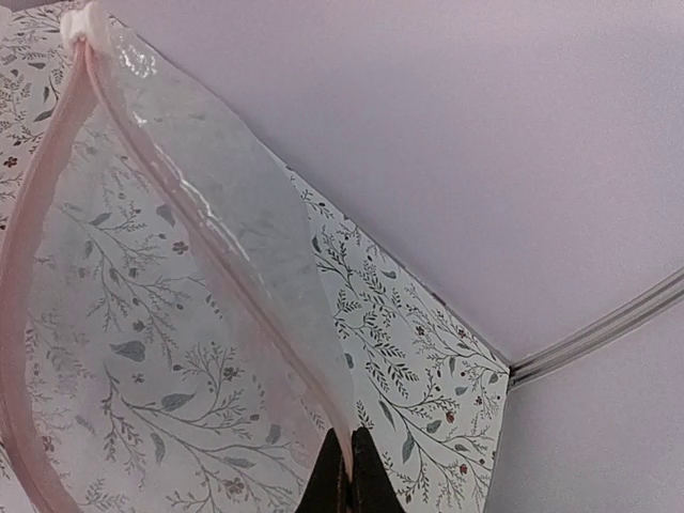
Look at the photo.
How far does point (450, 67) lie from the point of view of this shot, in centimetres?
38.1 centimeters
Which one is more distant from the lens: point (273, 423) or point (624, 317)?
Point (624, 317)
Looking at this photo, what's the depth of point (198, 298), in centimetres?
34.2 centimeters
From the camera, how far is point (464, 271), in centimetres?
53.2 centimeters
